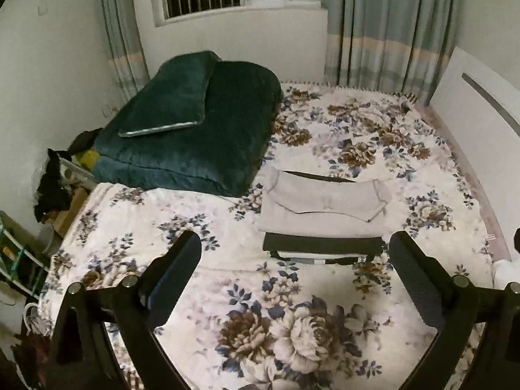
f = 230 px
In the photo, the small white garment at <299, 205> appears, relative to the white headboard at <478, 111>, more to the left.
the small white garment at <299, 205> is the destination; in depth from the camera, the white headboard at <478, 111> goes closer
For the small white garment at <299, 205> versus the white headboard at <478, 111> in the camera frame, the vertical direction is down.
